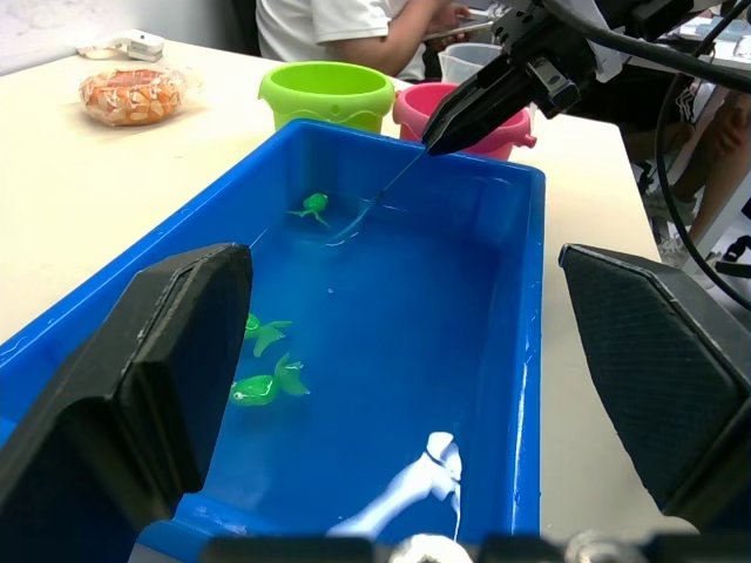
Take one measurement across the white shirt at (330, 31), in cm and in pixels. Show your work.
Real span: about 26.1 cm
Edges: (259, 31), (387, 31)
Span in the image = 387 - 259 = 128 px
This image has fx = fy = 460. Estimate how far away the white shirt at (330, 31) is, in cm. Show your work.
Distance = focal length * real span / span in the image = 460 * 26.1 / 128 = 93.8 cm
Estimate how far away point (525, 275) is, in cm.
22.5
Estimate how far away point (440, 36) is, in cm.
102.6
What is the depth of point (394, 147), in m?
0.32
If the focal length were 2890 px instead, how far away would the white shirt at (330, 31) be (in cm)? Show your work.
Distance = focal length * real span / span in the image = 2890 * 26.1 / 128 = 589.3 cm
